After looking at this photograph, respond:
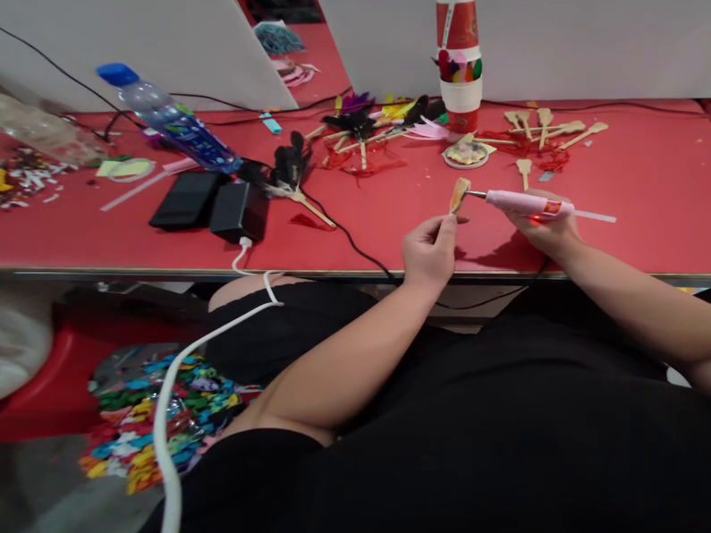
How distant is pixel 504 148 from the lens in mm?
523

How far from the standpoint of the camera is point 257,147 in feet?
2.452

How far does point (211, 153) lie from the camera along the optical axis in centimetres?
67.5

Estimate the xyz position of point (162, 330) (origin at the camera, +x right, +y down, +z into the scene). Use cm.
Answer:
(-62.4, 30.5, 132.6)

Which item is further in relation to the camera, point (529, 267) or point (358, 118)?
point (358, 118)

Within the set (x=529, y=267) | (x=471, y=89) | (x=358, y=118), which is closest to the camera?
(x=529, y=267)

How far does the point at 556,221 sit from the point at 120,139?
98.4cm

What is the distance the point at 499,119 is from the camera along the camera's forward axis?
57.8cm

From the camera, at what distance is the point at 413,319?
357mm

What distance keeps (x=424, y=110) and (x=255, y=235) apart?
470 millimetres

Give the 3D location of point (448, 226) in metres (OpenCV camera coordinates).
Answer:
(0.112, -0.067, 0.353)

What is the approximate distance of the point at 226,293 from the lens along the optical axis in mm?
466

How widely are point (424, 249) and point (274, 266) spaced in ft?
0.883

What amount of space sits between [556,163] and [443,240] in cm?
35.6

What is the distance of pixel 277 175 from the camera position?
0.650m

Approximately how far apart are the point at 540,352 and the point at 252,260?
0.471 meters

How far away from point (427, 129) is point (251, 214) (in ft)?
1.297

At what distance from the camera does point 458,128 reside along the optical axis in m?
0.568

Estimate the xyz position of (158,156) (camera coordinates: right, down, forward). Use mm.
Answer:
(-387, -309, 837)

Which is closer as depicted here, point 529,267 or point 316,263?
point 529,267

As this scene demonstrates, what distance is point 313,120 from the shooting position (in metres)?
0.738

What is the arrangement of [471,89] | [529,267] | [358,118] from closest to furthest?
1. [529,267]
2. [471,89]
3. [358,118]
